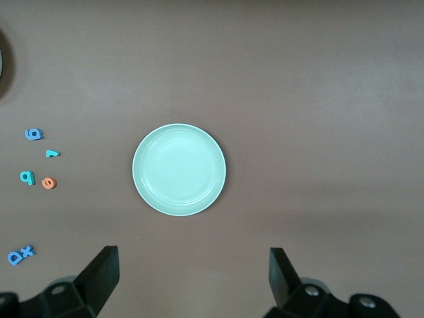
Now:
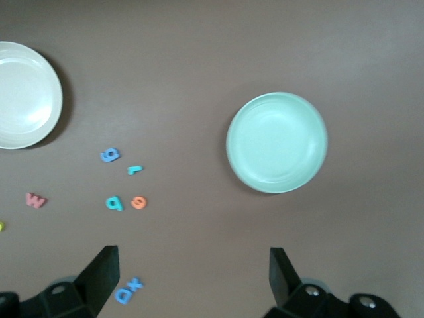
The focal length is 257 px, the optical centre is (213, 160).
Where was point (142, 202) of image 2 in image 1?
[51, 183]
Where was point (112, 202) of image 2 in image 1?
[25, 175]
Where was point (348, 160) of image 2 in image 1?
[245, 205]
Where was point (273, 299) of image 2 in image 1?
[144, 303]
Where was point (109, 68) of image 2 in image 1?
[52, 57]
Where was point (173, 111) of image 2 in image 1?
[99, 113]
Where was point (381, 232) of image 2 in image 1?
[257, 277]
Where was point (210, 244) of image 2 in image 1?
[101, 238]
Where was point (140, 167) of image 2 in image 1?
[57, 153]
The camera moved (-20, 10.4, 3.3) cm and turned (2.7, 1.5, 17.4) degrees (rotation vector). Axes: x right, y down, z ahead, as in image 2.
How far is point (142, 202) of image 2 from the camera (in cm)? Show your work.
In image 1: (51, 183)
Lens distortion: small
With the camera's turn undone = (51, 183) rotated by (-2.7, -1.5, -17.4) degrees = (56, 245)
Disparity in x = 56 - 142 = -86 px
Pixels from centre = 56 - 213 = -157 px
Depth = (focal length * move right - pixels from centre * move ahead) / disparity = (257 * (-20) - (-157) * 3.3) / (-86) = (-5140 - (-518.1)) / (-86) = -4621.9 / (-86) = 53.7 cm
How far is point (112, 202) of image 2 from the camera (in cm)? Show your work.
In image 1: (25, 175)
Lens distortion: small
With the camera's turn undone = (25, 175) rotated by (-2.7, -1.5, -17.4) degrees = (28, 246)
Disparity in x = 28 - 112 = -84 px
Pixels from centre = 28 - 213 = -185 px
Depth = (focal length * move right - pixels from centre * move ahead) / disparity = (257 * (-20) - (-185) * 3.3) / (-84) = (-5140 - (-610.5)) / (-84) = -4529.5 / (-84) = 53.9 cm
